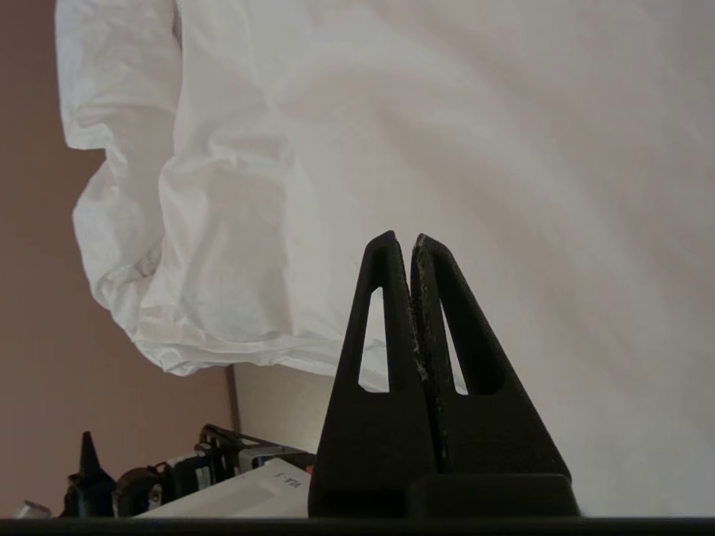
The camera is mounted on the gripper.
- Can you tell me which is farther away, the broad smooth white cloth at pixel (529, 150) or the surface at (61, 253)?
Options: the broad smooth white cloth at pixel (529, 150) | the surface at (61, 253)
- the surface at (61, 253)
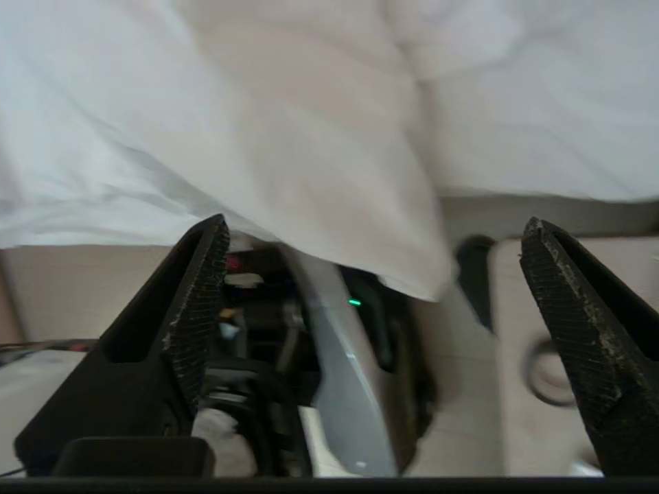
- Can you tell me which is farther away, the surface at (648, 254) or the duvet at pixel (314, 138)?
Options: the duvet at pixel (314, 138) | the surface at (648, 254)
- the surface at (648, 254)
